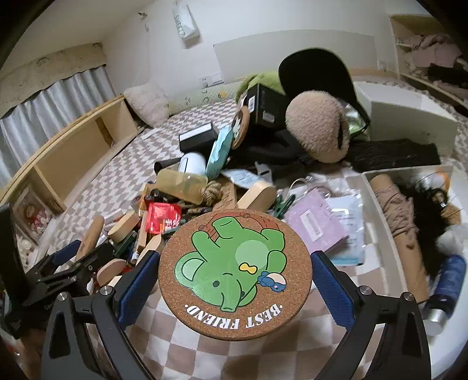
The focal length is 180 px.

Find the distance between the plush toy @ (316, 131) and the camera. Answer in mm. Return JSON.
{"answer_mm": 286}
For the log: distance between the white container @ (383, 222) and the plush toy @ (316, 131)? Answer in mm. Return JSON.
{"answer_mm": 196}
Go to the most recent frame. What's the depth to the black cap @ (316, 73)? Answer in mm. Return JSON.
{"answer_mm": 285}
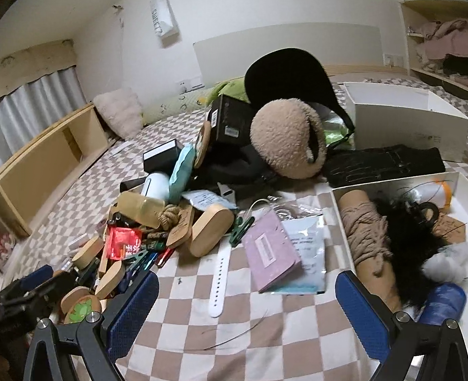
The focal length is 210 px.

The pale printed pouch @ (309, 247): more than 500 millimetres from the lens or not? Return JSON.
{"answer": false}
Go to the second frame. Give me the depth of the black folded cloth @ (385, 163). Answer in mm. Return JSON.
{"answer_mm": 315}
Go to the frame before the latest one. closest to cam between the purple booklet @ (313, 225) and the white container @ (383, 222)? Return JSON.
{"answer": "white container"}
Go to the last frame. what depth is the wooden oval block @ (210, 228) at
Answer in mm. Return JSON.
{"answer_mm": 297}
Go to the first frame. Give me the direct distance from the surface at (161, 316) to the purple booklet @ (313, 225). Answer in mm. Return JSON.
{"answer_mm": 247}
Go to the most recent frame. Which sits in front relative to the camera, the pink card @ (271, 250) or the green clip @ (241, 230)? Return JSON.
{"answer": "pink card"}
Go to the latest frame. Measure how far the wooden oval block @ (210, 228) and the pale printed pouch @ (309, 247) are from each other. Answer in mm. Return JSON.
{"answer_mm": 140}
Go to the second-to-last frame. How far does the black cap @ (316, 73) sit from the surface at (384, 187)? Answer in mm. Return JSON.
{"answer_mm": 273}
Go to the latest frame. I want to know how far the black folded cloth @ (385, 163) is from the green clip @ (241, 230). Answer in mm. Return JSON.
{"answer_mm": 293}
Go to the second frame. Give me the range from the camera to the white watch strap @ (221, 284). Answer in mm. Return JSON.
{"answer_mm": 251}
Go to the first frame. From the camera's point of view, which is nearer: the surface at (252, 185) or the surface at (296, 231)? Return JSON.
{"answer": "surface at (296, 231)"}
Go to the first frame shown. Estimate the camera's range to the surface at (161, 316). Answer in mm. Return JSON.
{"answer_mm": 201}
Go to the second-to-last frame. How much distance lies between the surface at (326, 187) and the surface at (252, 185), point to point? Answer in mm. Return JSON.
{"answer_mm": 126}
